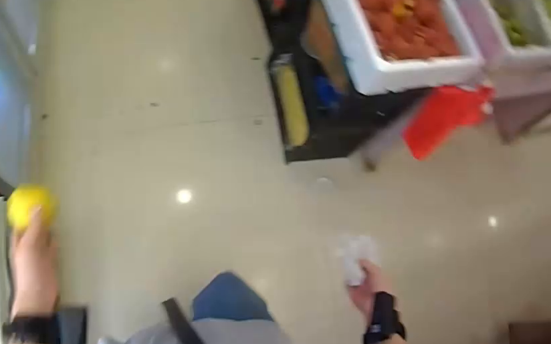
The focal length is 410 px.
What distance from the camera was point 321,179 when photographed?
1.616 metres

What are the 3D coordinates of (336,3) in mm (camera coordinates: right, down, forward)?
(171, -409, 965)

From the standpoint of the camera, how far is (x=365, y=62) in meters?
0.910

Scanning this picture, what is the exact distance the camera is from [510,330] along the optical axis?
1.638 metres

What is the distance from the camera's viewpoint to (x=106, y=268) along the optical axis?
4.407 feet

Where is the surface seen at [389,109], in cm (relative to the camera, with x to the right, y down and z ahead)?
(36.7, -18.4, 125.0)

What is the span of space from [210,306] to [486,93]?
0.895 meters

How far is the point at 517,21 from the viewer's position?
102.8cm

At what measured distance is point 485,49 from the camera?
3.125 ft

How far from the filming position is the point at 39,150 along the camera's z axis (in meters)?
1.298

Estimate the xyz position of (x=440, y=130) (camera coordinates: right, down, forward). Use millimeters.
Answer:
(496, -104, 1147)

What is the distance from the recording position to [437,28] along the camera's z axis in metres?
1.001

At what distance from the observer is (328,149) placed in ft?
4.957
